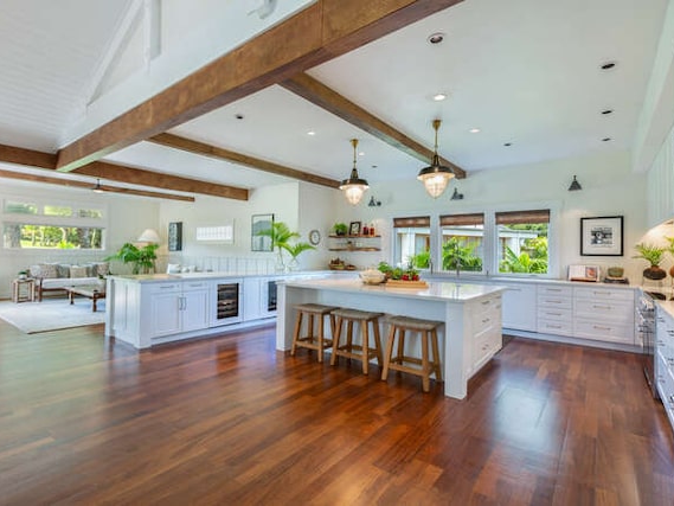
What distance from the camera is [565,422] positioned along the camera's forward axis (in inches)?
109

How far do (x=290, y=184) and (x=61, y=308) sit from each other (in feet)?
17.1

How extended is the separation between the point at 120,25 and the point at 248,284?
12.0 feet

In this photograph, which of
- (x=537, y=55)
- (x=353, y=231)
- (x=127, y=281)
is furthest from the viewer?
(x=353, y=231)

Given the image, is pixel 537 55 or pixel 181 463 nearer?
pixel 181 463

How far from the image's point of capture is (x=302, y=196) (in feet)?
24.1

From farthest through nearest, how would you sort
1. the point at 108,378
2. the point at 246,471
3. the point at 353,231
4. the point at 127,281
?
the point at 353,231, the point at 127,281, the point at 108,378, the point at 246,471

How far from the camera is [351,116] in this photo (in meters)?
3.56

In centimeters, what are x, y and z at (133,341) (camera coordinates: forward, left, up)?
(450, 264, -114)

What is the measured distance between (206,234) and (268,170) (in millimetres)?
4043

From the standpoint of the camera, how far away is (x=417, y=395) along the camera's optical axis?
320cm

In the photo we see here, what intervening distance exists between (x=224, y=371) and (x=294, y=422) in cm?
134

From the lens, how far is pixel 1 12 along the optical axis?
120 inches

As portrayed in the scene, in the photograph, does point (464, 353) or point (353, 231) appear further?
point (353, 231)

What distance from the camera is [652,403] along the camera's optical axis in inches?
123

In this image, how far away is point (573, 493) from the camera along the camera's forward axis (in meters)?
1.94

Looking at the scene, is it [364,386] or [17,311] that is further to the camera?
[17,311]

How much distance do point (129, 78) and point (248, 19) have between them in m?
2.03

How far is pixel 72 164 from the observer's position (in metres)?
4.76

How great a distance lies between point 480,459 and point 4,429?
3.16m

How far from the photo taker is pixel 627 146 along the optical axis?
5056mm

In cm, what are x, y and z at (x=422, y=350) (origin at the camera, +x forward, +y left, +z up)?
(341, -80, -91)

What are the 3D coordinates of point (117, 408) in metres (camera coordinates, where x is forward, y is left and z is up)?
(2.72, 1.72, -1.21)
